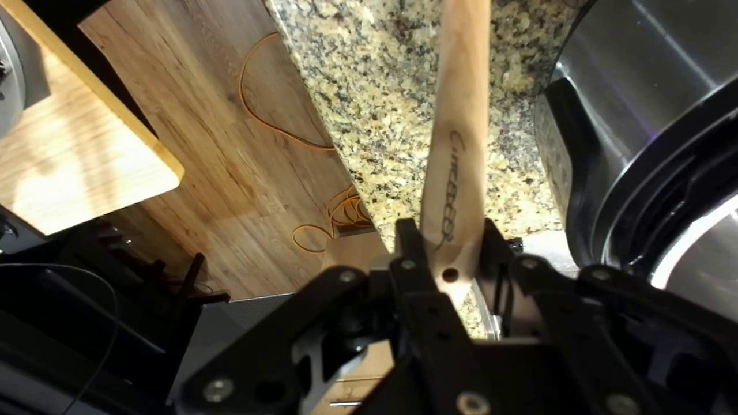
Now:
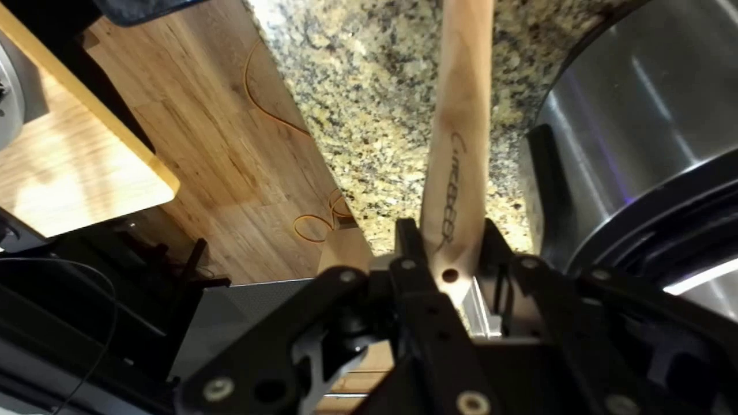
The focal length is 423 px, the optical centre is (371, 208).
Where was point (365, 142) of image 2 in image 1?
[374, 117]
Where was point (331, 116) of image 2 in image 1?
[339, 91]
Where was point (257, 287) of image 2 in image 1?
[257, 302]
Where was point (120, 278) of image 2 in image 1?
[117, 294]
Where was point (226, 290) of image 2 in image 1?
[225, 306]
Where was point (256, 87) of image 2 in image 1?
[252, 96]
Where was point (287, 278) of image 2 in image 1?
[288, 291]
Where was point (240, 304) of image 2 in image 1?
[240, 320]
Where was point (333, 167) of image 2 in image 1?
[341, 147]
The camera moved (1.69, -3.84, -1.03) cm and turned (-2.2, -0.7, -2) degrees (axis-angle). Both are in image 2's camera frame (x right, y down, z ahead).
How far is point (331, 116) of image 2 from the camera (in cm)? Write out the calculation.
In image 1: (339, 91)
Lens distortion: small
Corrected for the turn = (339, 91) rotated by (2.2, 0.7, 2) degrees = (348, 72)
Shift in y = 72 - 116 = -44 px
Pixels from centre = 72 - 208 = -136 px
Depth = (focal length * move down - pixels from centre * move ahead) / shift = (423 * (-3.84) - (-136) * (-1.03)) / (-44) = (-1624.32 - 140.08) / (-44) = -1764.4 / (-44) = 40.1 cm
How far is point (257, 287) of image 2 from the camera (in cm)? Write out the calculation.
In image 1: (257, 302)
Lens distortion: small
Corrected for the turn = (257, 302) rotated by (2.2, 0.7, 2) degrees = (260, 281)
Shift in y = 281 - 287 = -6 px, too small to triangulate
Depth by eye ≈ 243.4 cm
